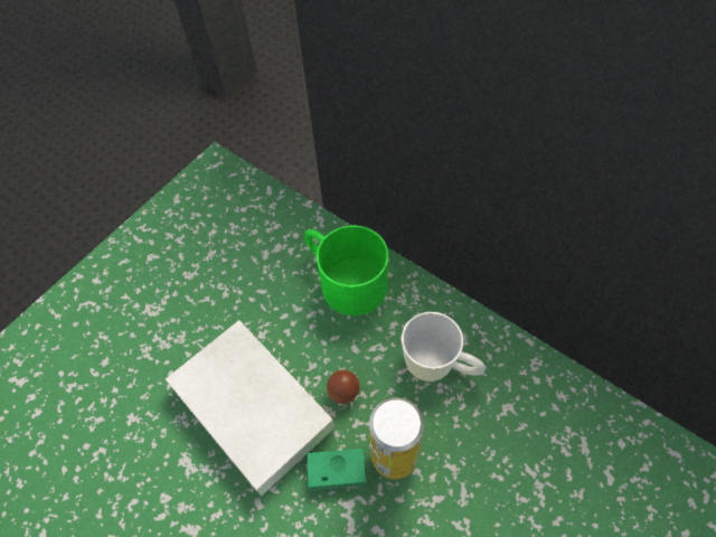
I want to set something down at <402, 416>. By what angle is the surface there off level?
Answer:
0°.
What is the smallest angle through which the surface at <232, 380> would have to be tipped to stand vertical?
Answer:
90°.
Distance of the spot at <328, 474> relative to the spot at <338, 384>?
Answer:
4.0 in.
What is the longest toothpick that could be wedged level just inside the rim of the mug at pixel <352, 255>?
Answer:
3.3 in.
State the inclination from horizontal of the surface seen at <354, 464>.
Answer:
0°.
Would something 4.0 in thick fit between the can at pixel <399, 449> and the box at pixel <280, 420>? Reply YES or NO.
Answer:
NO.
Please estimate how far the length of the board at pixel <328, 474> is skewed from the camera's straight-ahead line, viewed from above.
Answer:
89°.
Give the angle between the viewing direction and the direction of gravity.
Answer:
30°.
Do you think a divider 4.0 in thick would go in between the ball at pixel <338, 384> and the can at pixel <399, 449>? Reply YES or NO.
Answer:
NO.
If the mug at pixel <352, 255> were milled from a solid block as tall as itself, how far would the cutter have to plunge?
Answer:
3.0 in.
